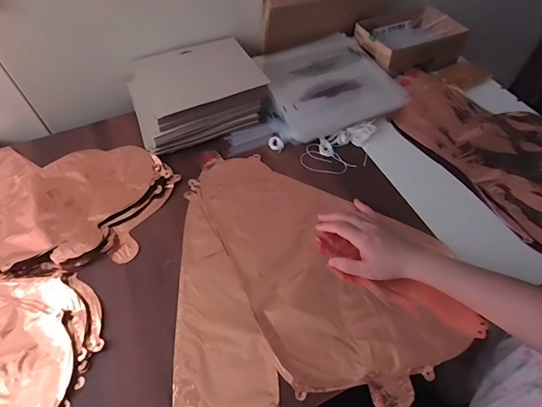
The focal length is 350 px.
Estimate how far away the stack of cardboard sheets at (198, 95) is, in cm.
63.6
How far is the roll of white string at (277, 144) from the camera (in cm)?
60.4
